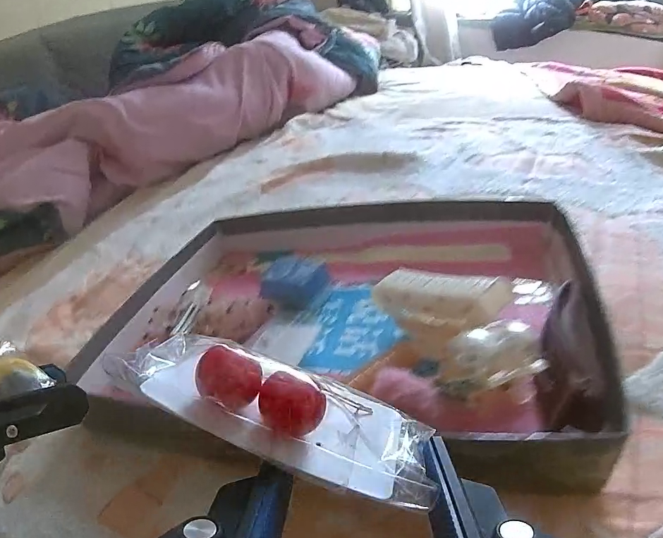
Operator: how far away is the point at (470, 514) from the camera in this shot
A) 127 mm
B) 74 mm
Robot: B
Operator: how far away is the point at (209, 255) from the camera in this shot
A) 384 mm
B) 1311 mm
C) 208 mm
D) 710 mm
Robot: A
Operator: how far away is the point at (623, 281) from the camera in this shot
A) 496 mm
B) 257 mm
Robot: B
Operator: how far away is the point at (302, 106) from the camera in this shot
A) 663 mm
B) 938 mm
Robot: B
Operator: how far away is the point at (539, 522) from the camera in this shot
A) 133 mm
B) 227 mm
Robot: A
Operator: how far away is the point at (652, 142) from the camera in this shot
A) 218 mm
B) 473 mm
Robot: B
